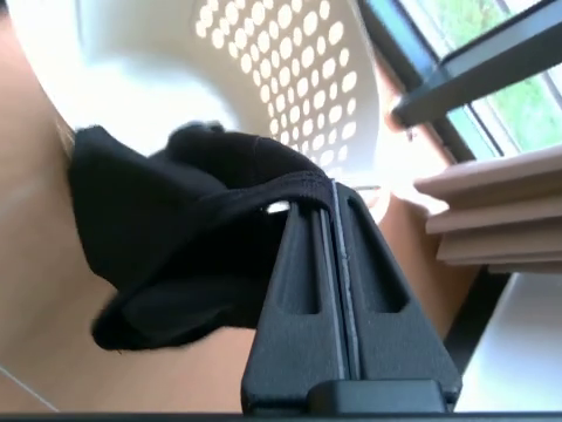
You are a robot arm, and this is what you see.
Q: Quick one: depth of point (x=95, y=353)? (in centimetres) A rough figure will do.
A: The depth is 52 cm.
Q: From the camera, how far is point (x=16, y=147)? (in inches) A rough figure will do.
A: 20 in or so.
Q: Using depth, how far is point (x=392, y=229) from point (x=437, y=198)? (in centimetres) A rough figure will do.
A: My estimate is 13 cm.
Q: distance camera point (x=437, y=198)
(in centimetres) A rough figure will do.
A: I'd estimate 79 cm.
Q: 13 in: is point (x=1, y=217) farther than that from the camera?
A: yes
